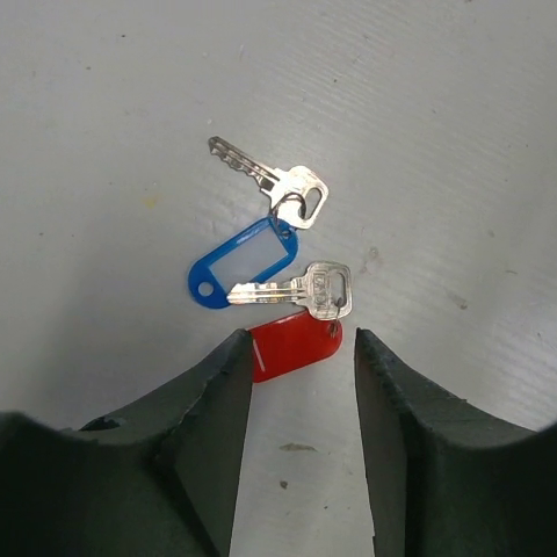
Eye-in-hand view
Please estimate the real-world length of the blue-tagged key at (265, 248), taking its longest visible dimension. In cm, please. Spell it out.
five centimetres
Quick check: width of the blue-tagged key at (265, 248)? In cm, please. Spell it out.
two centimetres
